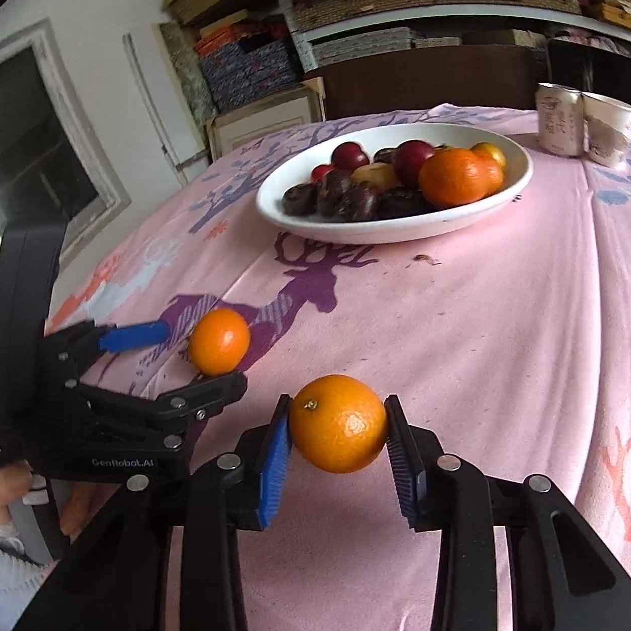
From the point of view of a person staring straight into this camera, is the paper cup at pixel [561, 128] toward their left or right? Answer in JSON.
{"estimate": "left"}
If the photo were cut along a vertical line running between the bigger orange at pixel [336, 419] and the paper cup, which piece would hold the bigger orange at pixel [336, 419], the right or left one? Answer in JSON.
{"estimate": "left"}
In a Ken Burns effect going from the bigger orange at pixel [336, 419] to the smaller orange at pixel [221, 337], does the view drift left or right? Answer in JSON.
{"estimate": "left"}
